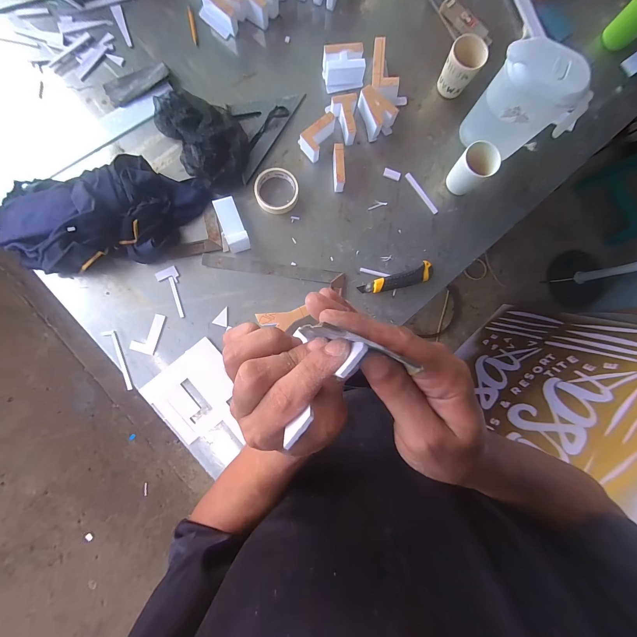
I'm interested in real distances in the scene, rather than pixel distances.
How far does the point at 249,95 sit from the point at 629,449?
1.30 meters

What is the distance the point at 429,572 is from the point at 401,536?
1.15 inches

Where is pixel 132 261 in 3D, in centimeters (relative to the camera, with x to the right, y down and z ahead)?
(-38.1, -11.8, 59.7)

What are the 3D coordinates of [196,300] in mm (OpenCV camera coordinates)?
(-255, -39, 609)

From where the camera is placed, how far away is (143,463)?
1.33m

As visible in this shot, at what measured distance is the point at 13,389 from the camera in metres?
1.34

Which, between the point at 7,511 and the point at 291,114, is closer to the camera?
the point at 291,114

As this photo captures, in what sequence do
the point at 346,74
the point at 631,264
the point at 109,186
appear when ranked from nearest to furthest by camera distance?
the point at 109,186 < the point at 346,74 < the point at 631,264

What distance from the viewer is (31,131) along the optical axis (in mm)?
602

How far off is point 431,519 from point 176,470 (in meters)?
1.45

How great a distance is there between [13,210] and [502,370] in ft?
5.03

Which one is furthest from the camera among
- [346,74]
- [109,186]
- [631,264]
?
[631,264]

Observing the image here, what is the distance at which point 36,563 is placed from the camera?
1333 millimetres

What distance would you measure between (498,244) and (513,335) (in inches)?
19.43

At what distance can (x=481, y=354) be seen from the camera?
131.6cm

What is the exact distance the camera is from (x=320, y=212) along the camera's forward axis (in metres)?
0.64

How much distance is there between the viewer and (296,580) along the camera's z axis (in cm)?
19.4

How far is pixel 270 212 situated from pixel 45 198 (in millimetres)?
428

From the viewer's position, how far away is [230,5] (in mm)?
611

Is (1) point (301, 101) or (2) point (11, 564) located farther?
(2) point (11, 564)

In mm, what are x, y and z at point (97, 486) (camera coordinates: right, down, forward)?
(-1029, 781, 1351)

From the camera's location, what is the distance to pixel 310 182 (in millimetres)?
650
